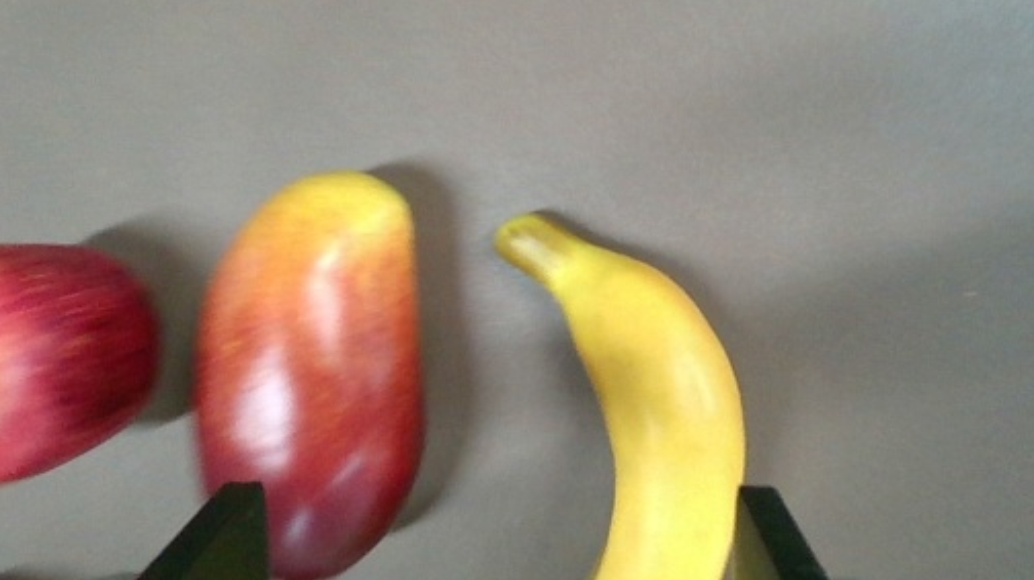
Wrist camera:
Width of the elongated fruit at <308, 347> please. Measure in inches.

The elongated fruit at <308, 347>: about 2.4 inches.

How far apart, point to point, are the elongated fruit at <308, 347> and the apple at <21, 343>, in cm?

My estimate is 8.1 centimeters.

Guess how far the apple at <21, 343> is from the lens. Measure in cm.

Looks like 21.4 centimeters.

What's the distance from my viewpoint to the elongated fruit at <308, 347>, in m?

I'd estimate 0.209 meters.

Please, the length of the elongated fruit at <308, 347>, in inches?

4.3 inches, roughly.

